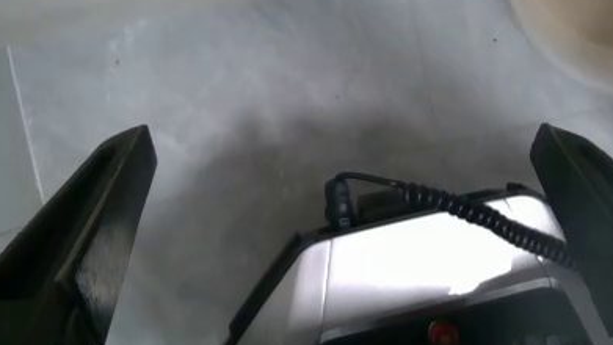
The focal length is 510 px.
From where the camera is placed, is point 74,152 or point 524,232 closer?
point 524,232

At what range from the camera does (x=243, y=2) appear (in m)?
0.65

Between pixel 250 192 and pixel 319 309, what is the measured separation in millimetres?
253

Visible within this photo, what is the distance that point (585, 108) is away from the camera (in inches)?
28.87

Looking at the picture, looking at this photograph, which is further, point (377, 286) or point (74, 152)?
point (74, 152)

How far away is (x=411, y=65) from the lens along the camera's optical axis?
695 millimetres

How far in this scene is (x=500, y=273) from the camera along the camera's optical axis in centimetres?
49.2

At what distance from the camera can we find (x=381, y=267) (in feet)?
1.56

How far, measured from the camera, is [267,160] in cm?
68.8

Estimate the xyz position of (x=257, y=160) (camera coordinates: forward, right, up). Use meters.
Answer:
(0.687, -0.065, 0.016)

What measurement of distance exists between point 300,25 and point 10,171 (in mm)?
401

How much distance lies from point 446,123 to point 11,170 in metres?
0.56

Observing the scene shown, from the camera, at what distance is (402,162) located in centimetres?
71.0

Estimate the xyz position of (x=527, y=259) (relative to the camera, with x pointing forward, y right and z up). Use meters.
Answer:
(0.489, 0.213, -0.084)

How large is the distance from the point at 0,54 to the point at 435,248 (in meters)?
0.56

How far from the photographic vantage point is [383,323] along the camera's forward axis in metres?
0.49

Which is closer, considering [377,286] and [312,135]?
[377,286]

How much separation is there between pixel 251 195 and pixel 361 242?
25.9 cm

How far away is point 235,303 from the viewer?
0.71 m

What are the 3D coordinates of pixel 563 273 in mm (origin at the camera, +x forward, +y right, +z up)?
(490, 249, -98)

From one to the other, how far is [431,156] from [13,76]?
55.9 cm
